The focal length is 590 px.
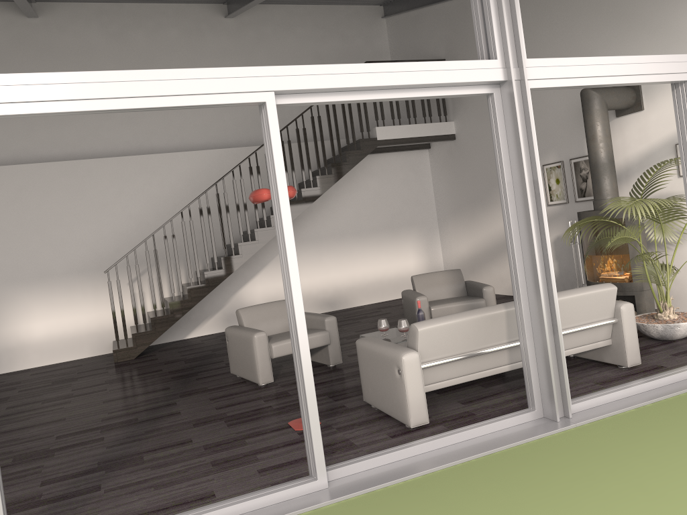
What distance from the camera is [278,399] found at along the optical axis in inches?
207

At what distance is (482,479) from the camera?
125 inches

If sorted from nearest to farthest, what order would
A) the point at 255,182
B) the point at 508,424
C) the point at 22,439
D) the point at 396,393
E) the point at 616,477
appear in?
the point at 616,477, the point at 508,424, the point at 396,393, the point at 22,439, the point at 255,182

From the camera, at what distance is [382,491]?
3181 mm

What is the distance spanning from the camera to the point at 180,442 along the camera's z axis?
4.44 meters

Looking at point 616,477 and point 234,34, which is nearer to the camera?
point 616,477

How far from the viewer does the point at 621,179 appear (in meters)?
7.14

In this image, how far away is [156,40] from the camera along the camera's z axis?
10.5m

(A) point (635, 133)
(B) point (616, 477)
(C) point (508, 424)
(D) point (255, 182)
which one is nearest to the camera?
(B) point (616, 477)

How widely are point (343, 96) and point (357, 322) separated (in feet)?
19.1

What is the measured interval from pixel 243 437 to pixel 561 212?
561 centimetres

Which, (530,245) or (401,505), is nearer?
(401,505)

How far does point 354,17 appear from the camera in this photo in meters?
11.9

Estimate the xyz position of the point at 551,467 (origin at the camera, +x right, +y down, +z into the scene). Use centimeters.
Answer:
(112, 125, 320)

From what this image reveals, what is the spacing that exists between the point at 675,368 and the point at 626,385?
0.78 metres

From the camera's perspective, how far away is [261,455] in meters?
3.95

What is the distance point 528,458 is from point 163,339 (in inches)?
284

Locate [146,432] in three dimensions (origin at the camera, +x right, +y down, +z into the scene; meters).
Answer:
(-1.59, 1.60, 4.81)

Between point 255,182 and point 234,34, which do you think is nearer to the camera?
point 255,182

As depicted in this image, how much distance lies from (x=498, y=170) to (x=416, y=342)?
50.6 inches

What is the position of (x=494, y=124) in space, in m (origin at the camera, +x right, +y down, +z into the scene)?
(0.99, -0.72, 3.90)

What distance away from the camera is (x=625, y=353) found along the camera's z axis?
15.4 feet

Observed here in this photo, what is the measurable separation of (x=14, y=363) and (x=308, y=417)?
282 inches
